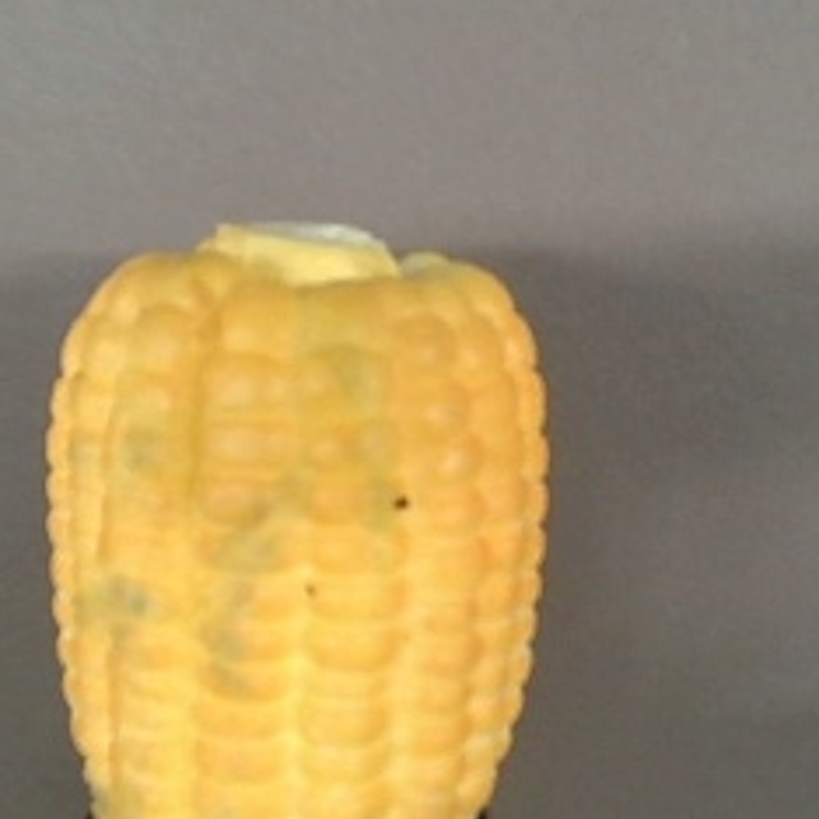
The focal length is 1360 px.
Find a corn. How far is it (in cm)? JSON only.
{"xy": [299, 418], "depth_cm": 11.8}
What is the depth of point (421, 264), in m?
0.133
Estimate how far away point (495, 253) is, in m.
0.175
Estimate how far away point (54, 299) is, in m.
0.176
